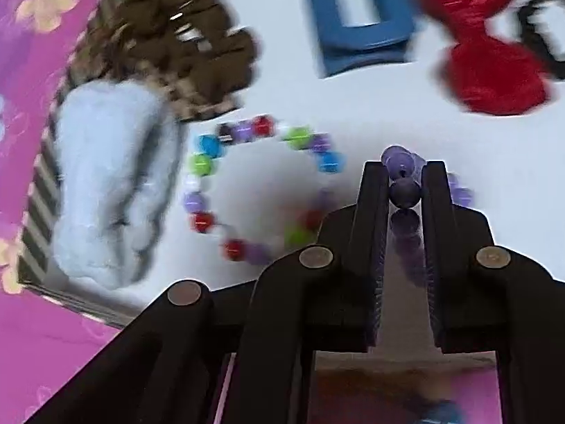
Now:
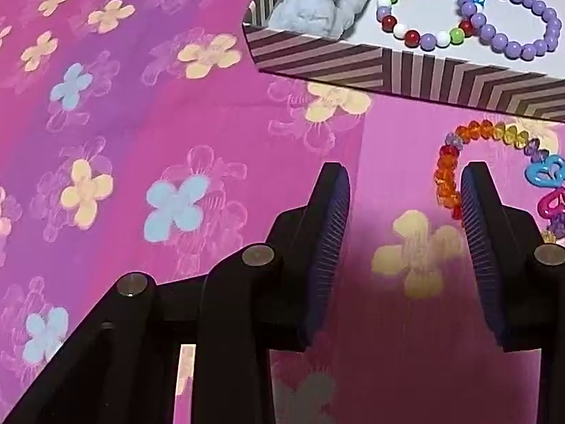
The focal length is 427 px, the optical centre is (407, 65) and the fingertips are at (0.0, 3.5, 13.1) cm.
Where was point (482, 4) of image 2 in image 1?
[332, 171]
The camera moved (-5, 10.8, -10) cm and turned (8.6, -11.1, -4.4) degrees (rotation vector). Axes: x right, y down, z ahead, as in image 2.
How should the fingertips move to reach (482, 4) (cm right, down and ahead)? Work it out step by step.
Match in image 1: (332, 171)
Lens distortion: small
With the camera's turn undone = (332, 171) rotated by (-8.6, 11.1, 4.4) degrees = (403, 237)
Shift in y = 237 − 4 = 233 px
Pixels from centre = 237 − 65 = 172 px
Depth = (focal length × move down − pixels from centre × move ahead) ÷ shift = (427 × 10.8 − 172 × (-10)) ÷ 233 = (4611.6 − (-1720)) ÷ 233 = 6331.6 ÷ 233 = 27.2 cm
Right of the camera = (x − centre x) × depth ÷ focal length = (482 − 407) × 27.2 ÷ 427 = 4.8 cm
Down from the camera = (y − centre y) × depth ÷ focal length = (4 − 65) × 27.2 ÷ 427 = -3.9 cm
From the fingertips = (right, down, depth) − fingertips = (4.8, -3.9, 27.2) − (0.0, 3.5, 13.1) = (4.8, -7.4, 14.1) cm
Between the fingers? no
